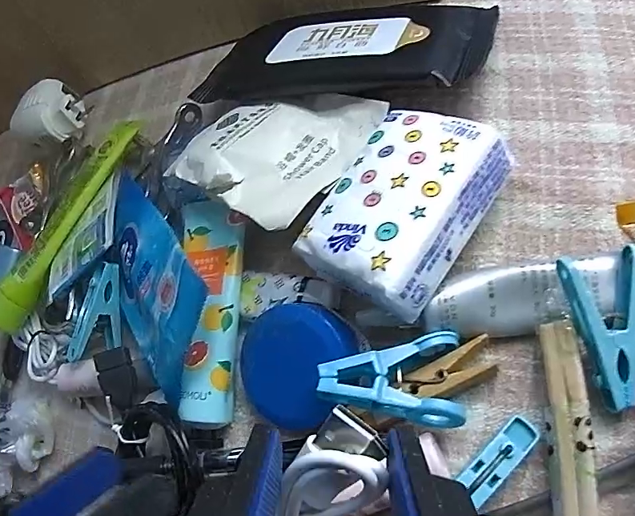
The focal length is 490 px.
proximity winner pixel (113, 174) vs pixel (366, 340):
pixel (366, 340)
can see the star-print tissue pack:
yes
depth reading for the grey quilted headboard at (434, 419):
no grey quilted headboard in this image
